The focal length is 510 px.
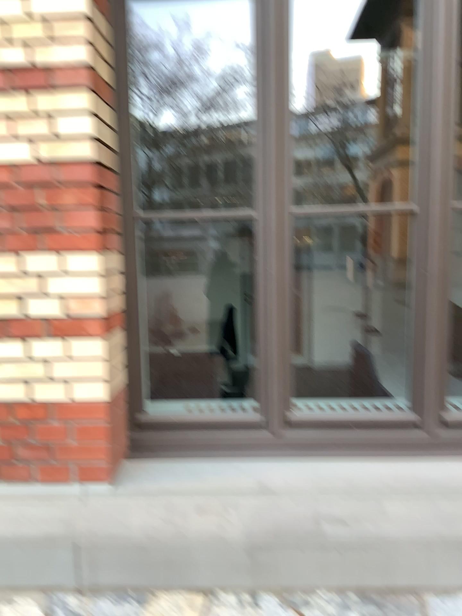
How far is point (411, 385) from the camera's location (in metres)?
1.88

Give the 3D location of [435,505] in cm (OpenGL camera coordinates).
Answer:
(66, -66, -164)

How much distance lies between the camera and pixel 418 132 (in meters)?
1.75

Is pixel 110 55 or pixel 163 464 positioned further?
pixel 163 464

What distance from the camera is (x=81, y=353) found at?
5.49 ft

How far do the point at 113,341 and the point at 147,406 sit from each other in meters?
0.40

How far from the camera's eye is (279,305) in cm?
185

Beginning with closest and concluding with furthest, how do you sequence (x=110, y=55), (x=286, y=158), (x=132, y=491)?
(x=110, y=55) → (x=132, y=491) → (x=286, y=158)

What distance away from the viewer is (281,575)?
5.30 ft

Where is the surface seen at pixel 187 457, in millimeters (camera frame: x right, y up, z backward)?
(-155, -570, -1861)

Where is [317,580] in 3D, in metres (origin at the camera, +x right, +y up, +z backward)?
(0.28, -0.88, -1.61)

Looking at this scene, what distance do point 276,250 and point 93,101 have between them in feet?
2.56

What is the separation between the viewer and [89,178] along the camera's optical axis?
165 cm

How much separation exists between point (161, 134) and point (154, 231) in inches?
13.9

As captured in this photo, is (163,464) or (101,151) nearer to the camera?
(101,151)

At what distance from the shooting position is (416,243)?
1812 millimetres

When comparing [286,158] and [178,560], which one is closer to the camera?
[178,560]

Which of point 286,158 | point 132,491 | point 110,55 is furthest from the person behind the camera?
point 286,158

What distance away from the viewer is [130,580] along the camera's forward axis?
1.63 m

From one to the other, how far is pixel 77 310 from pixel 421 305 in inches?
46.8

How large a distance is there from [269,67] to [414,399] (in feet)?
4.24

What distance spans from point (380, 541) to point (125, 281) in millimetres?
1160

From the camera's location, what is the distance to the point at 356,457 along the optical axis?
1827 millimetres
